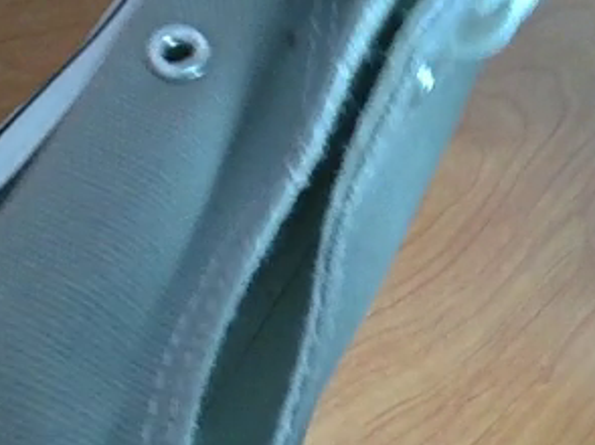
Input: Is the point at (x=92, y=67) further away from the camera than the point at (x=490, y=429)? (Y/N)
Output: N
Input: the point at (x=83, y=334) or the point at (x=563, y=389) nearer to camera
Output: the point at (x=83, y=334)
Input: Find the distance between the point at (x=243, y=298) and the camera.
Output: 4.1 in
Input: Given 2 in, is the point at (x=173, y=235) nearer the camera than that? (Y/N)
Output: N
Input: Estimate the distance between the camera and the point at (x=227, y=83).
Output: 4.5 in
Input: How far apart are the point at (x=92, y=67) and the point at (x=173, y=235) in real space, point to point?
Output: 2.1 in
